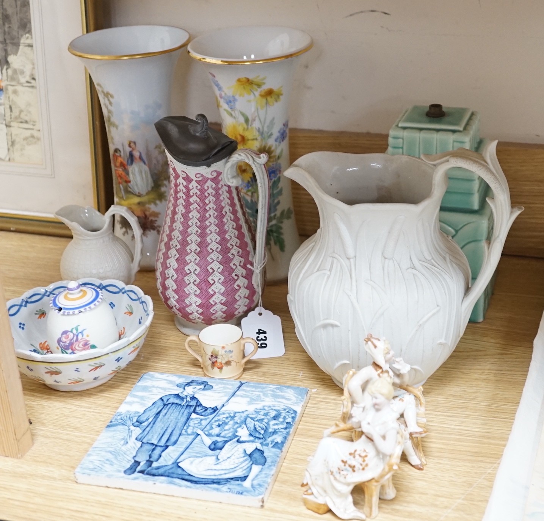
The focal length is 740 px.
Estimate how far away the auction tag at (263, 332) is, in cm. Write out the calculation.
Edge pixels: (262, 306), (262, 358)
True size ≈ 6.1 cm
Size in the image = 358 − 306 = 52 px
Distance = focal length × true size / size in the image = 740 × 6.1 / 52 = 86.8 cm
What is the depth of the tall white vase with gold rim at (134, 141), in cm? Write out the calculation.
Edge pixels: (178, 27), (143, 268)
True size ≈ 31.9 cm
Size in the image = √((178 − 143)² + (268 − 27)²) = 244 px
Distance = focal length × true size / size in the image = 740 × 31.9 / 244 = 96.7 cm
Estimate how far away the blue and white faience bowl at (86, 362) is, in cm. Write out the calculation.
Edge pixels: (8, 314), (153, 314)
True size ≈ 16.2 cm
Size in the image = 153 − 8 = 145 px
Distance = focal length × true size / size in the image = 740 × 16.2 / 145 = 82.7 cm
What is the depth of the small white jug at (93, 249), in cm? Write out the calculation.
Edge pixels: (62, 255), (141, 254)
True size ≈ 10.0 cm
Size in the image = √((141 − 62)² + (255 − 254)²) = 79 px
Distance = focal length × true size / size in the image = 740 × 10.0 / 79 = 93.7 cm
